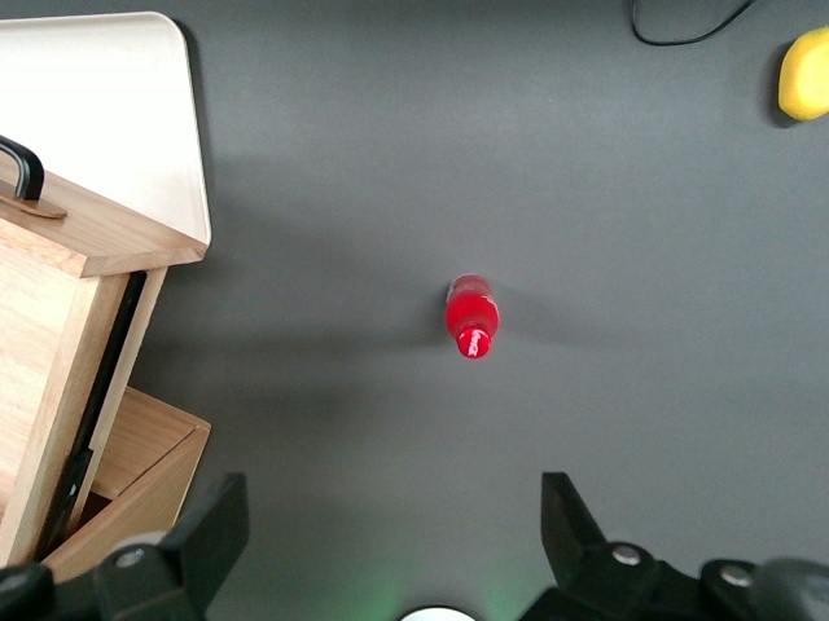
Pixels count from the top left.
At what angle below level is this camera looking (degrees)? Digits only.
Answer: 76
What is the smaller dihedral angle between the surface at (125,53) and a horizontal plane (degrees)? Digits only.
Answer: 0
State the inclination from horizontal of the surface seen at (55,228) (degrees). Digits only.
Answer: 87
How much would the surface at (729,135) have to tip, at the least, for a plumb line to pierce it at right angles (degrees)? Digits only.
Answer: 0
